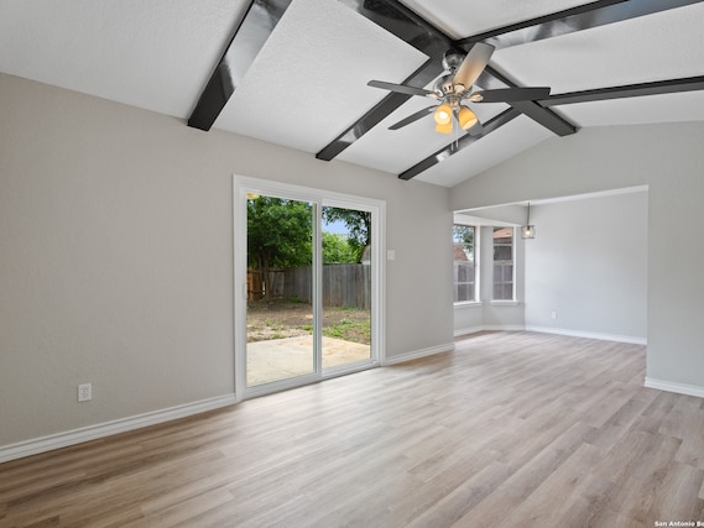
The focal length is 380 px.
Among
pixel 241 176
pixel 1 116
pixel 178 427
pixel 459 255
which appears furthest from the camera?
pixel 459 255

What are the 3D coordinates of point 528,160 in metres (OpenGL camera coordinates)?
(2.38, 1.39, -5.08)

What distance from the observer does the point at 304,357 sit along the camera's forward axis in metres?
4.37

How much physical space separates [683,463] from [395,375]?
269 centimetres

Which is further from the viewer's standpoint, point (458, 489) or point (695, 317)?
point (695, 317)

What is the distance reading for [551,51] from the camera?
2880 mm

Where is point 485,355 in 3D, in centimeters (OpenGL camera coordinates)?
(194, -133, -552)

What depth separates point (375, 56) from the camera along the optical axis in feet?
9.61

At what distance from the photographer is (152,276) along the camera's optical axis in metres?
3.27

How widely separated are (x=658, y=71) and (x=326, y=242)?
3416 millimetres

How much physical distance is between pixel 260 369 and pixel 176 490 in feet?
5.79

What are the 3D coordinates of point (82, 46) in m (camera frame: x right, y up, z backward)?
(-1.71, 1.39, -2.51)

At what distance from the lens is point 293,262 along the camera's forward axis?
429cm

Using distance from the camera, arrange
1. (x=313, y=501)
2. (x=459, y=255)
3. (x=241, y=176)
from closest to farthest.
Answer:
1. (x=313, y=501)
2. (x=241, y=176)
3. (x=459, y=255)

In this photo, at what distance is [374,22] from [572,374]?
14.3 ft

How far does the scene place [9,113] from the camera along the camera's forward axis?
2.68m

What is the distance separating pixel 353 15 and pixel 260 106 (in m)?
1.17

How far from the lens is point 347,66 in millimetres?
3007

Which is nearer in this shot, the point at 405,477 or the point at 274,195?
the point at 405,477

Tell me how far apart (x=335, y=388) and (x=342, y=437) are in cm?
117

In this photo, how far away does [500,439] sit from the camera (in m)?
2.84

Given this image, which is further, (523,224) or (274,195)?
(523,224)

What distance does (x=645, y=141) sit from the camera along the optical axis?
4.11 metres
